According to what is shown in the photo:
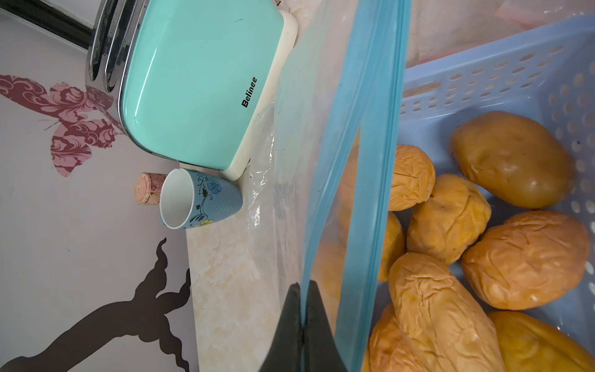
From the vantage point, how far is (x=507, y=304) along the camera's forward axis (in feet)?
0.544

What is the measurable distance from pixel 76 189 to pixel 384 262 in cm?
49.7

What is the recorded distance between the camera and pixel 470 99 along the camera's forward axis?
0.211 metres

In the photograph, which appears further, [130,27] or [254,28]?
[254,28]

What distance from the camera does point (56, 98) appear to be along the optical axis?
37.1cm

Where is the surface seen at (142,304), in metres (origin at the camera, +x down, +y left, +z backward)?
(0.222, 0.296, -0.390)

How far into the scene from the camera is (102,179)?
0.393 metres

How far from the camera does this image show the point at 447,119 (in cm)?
23.3

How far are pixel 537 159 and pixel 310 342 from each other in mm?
217

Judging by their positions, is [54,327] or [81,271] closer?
[54,327]

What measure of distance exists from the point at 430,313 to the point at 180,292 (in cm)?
48.1

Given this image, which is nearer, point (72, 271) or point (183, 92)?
point (183, 92)

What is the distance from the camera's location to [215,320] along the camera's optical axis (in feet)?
1.202

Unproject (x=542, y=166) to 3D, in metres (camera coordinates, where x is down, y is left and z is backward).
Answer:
(-0.009, -0.189, -0.162)

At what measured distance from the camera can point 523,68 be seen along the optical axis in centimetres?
17.0

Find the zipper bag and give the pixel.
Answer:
(363,161)

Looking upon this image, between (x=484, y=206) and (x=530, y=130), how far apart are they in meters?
0.067

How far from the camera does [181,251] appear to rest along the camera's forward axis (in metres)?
0.477
